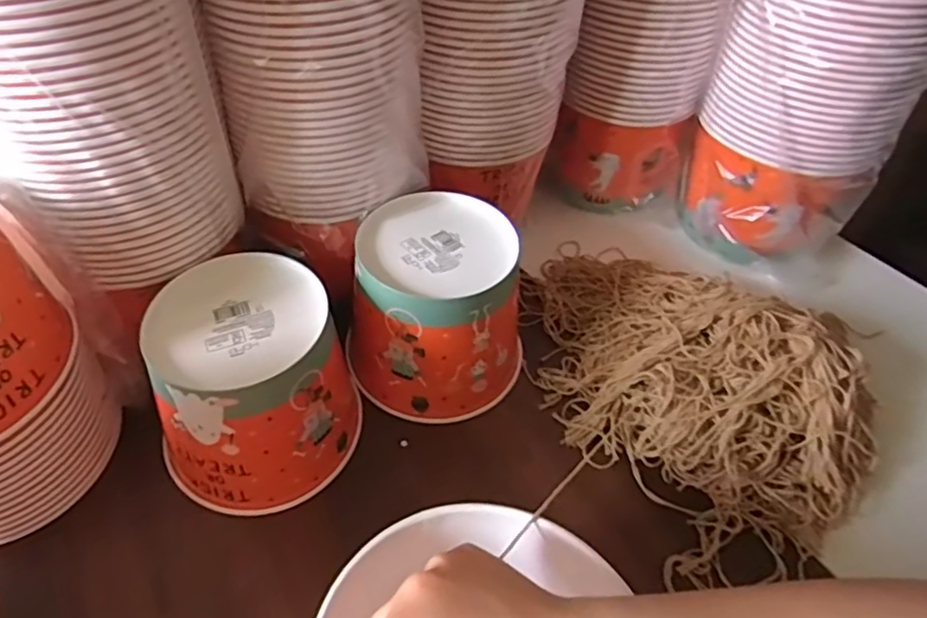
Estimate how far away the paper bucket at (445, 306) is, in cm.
52.2
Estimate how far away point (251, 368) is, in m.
0.399
